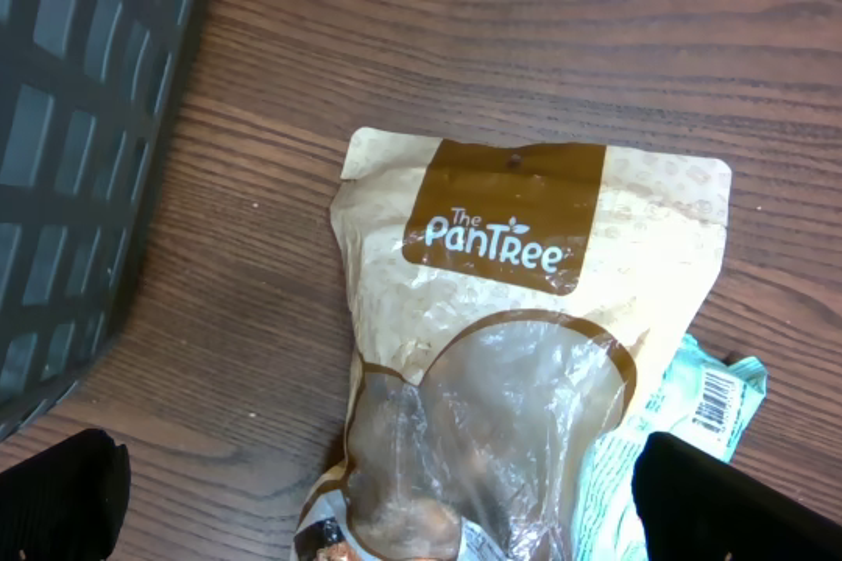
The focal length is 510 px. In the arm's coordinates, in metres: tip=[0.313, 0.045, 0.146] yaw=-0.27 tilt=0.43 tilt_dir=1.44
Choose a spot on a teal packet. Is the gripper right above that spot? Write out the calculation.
Teal packet: at (702, 404)
Where the gripper would land: (379, 357)
Offset right in the picture ≈ 0.139 m
Offset up in the picture ≈ -0.021 m
Picture right, in the arm's axes = (cos(yaw), sin(yaw)) = (cos(-0.27), sin(-0.27)) = (0.964, -0.267)
Picture up, in the arm's axes = (-sin(yaw), cos(yaw)) = (0.267, 0.964)
Move = offset right × picture right + offset up × picture up = 0.139 × (0.964, -0.267) + (-0.021) × (0.267, 0.964) = (0.128, -0.057) m
Goal = tip + move = (0.313, 0.045) + (0.128, -0.057) = (0.441, -0.012) m
Length of the move = √(0.128² + (-0.057)²) = 0.140 m
Lined up (within 0.02 m)? 0.140 ≥ 0.02, so no
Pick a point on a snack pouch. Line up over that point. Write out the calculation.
Snack pouch: at (534, 251)
Where the gripper would land: (379, 357)
Offset right in the picture ≈ 0.060 m
Offset up in the picture ≈ 0.043 m
Picture right, in the arm's axes = (cos(yaw), sin(yaw)) = (cos(-0.27), sin(-0.27)) = (0.964, -0.267)
Picture up, in the arm's axes = (-sin(yaw), cos(yaw)) = (0.267, 0.964)
Move = offset right × picture right + offset up × picture up = 0.060 × (0.964, -0.267) + 0.043 × (0.267, 0.964) = (0.069, 0.025) m
Goal = tip + move = (0.313, 0.045) + (0.069, 0.025) = (0.382, 0.070) m
Length of the move = √(0.069² + 0.025²) = 0.073 m
Lined up before moving (within 0.02 m)? 0.073 ≥ 0.02, so no
